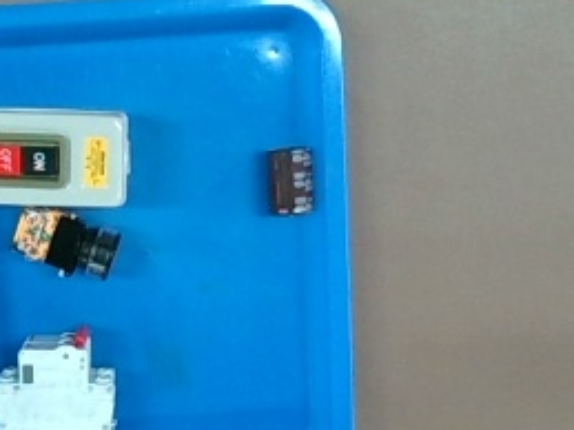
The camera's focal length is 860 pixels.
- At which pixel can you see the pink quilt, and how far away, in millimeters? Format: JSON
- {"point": null, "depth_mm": null}
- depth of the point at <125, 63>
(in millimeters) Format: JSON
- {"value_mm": 561}
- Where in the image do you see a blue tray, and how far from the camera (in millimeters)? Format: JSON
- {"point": [227, 344], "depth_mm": 599}
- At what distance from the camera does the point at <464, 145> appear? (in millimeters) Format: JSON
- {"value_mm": 606}
